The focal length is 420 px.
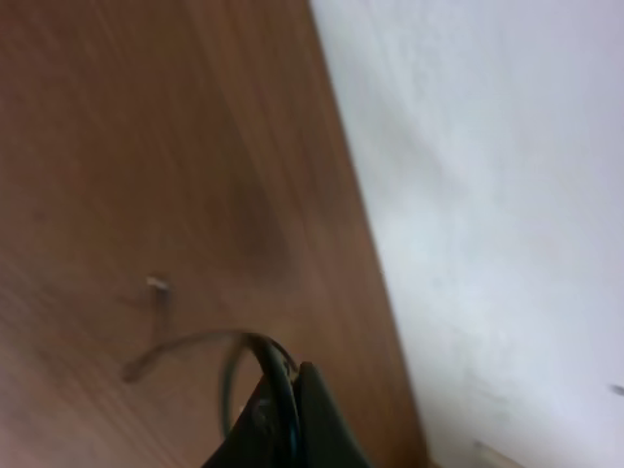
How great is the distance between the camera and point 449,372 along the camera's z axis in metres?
0.755

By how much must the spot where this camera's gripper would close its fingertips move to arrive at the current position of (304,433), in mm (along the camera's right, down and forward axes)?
(2, -4, -32)

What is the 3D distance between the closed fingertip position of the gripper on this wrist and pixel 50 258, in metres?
0.330

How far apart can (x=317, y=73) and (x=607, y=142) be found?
0.308 meters

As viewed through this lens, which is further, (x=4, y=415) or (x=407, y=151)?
(x=407, y=151)

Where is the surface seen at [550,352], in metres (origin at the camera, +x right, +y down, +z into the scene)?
(0.312, 0.156, 0.555)

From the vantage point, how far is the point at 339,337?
0.655 metres

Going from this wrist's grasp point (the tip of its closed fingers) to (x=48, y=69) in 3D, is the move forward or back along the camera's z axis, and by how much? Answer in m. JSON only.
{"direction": "forward", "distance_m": 0.220}

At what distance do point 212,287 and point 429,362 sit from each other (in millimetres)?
484

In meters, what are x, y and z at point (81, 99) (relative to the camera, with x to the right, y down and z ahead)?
(-0.187, -0.109, 0.335)

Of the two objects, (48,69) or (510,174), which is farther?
(510,174)

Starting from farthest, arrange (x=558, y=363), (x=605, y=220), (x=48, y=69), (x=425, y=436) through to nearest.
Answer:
(x=425, y=436)
(x=558, y=363)
(x=605, y=220)
(x=48, y=69)

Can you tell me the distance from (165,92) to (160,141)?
0.144 feet

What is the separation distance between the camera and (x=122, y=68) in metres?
0.353

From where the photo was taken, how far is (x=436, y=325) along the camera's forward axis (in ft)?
2.287

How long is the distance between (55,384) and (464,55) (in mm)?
482

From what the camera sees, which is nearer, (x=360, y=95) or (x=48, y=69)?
(x=48, y=69)

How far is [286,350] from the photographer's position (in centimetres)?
57.6

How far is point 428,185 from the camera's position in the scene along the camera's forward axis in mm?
526

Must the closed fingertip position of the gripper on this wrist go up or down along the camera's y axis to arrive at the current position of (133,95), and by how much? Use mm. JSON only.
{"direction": "up", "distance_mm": 155}

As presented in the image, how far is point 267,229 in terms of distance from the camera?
505 millimetres

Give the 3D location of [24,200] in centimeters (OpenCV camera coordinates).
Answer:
(-22.5, -2.6, 32.2)

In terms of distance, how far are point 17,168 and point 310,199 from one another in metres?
0.319

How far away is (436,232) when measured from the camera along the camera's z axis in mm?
566

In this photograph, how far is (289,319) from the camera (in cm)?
56.6

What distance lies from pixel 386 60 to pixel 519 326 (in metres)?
0.385

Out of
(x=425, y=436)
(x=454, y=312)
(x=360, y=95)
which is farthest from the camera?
(x=425, y=436)
